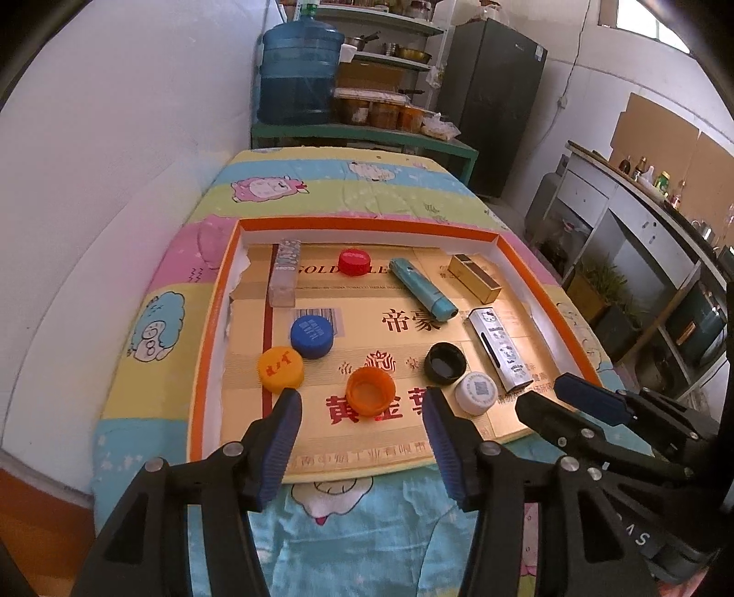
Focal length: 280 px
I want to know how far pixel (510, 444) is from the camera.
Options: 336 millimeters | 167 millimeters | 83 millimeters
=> 167 millimeters
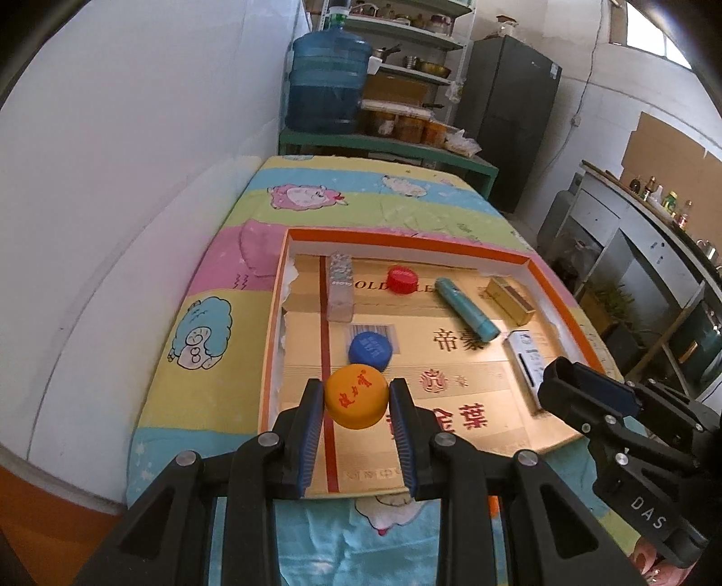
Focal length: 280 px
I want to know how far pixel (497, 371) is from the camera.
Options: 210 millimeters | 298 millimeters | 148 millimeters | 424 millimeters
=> 210 millimeters
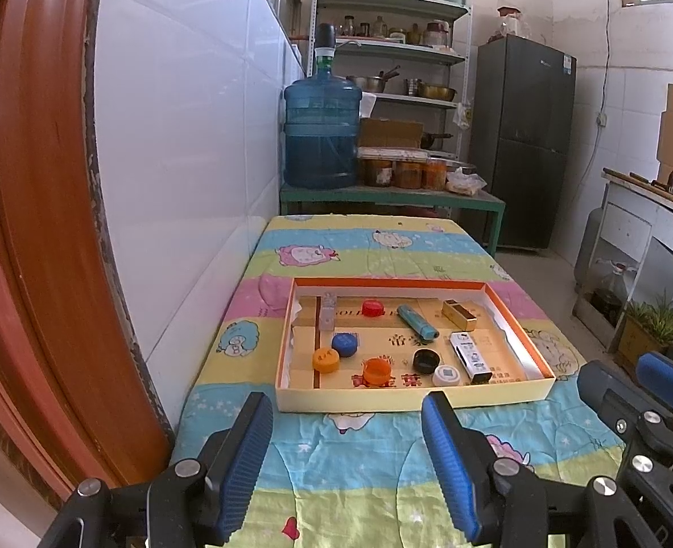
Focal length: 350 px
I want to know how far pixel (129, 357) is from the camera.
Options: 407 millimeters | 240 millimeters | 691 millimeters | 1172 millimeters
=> 240 millimeters
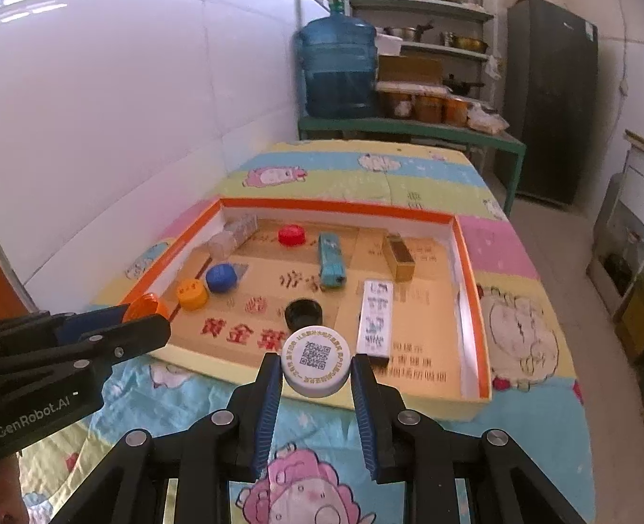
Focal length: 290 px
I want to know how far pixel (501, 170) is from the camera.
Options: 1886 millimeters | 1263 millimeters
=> 1886 millimeters
